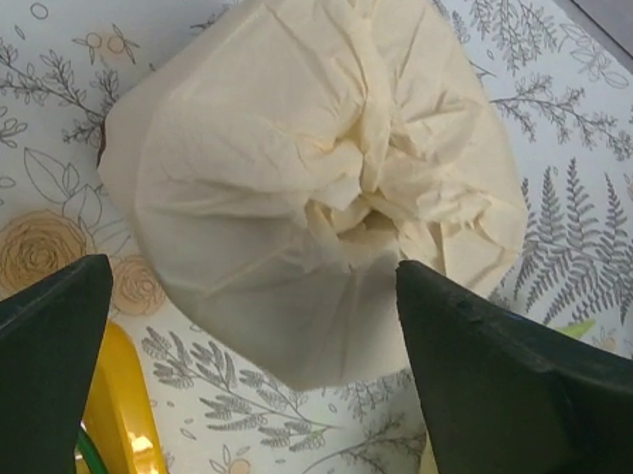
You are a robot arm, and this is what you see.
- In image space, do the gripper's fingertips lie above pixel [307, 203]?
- no
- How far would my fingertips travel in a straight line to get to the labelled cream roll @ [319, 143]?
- 39 millimeters
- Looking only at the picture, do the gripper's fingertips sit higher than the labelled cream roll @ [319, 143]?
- no
